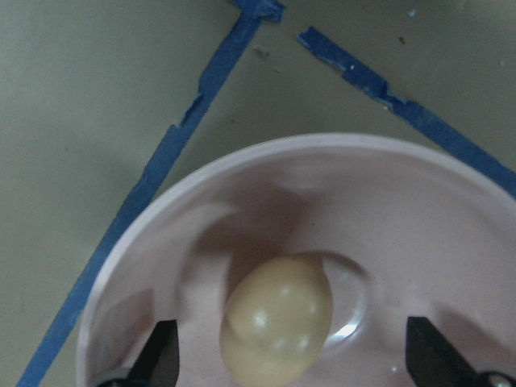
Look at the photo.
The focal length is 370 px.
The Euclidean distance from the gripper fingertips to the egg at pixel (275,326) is 1.9 cm.
